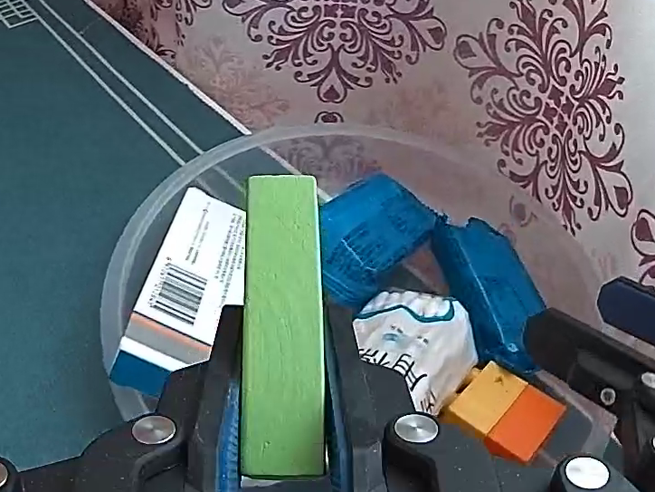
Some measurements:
the green block at (284, 367)_width: 1.4 cm
the green block at (284, 367) depth estimate: 9.3 cm
